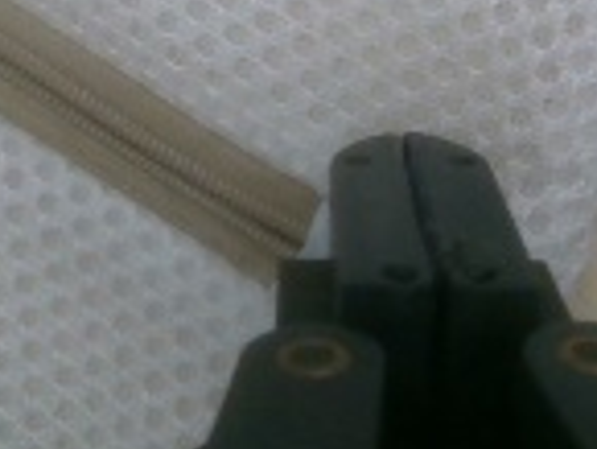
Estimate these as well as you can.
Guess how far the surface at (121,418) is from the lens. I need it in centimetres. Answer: Close to 10.0 cm.
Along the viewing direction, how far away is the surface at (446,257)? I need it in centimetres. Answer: It's about 7.4 cm away.
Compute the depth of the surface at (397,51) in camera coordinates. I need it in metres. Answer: It's about 0.096 m away.
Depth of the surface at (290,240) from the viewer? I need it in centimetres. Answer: I'd say 9.9 cm.
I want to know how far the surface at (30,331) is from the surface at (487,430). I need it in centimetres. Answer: Just about 5.3 cm.
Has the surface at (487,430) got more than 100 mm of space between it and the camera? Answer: no
